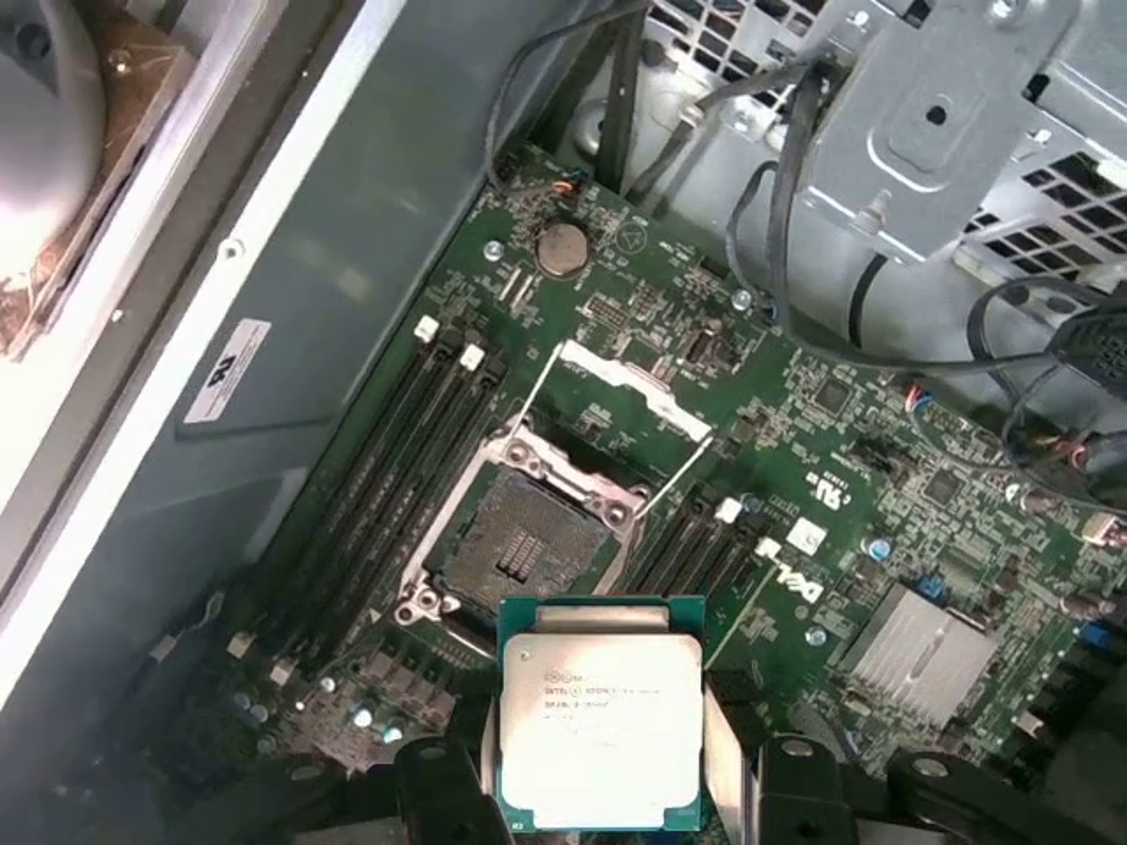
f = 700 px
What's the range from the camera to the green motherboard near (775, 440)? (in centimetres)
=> 28.4 centimetres.
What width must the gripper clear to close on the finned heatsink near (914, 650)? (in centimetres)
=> 4.8 centimetres.
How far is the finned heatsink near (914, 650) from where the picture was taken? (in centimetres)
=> 27.7 centimetres.
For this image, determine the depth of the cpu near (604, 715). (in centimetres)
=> 14.4 centimetres.
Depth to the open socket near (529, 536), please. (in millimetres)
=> 287 millimetres.
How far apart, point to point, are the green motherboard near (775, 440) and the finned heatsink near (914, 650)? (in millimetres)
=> 100 millimetres.
